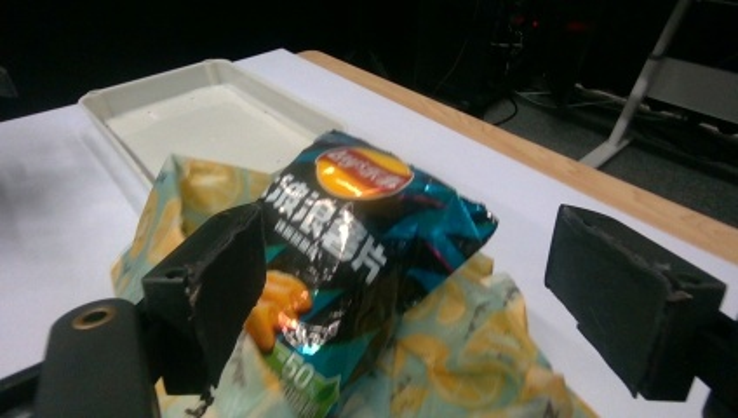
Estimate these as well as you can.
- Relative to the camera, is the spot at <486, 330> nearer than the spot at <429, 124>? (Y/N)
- Y
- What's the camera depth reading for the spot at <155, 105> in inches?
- Approximately 21.5 inches
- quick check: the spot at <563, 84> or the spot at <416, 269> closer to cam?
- The spot at <416, 269>
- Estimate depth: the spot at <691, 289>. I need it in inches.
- Approximately 2.4 inches
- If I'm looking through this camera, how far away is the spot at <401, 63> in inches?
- Approximately 63.8 inches
